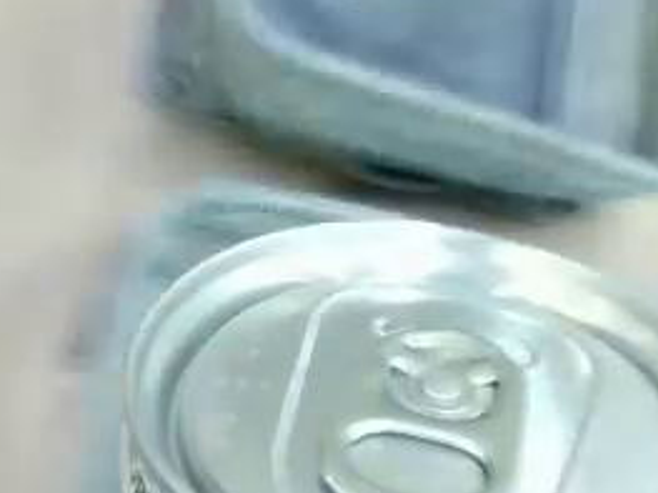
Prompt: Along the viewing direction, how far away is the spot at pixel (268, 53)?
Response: 11.6in

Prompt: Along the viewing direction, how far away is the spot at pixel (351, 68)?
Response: 11.7in

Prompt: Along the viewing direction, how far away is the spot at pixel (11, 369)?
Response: 13.8in

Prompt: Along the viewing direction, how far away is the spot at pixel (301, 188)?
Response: 15.6in

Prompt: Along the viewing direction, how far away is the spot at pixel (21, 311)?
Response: 13.9in

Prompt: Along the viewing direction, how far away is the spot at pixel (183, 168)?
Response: 15.0in

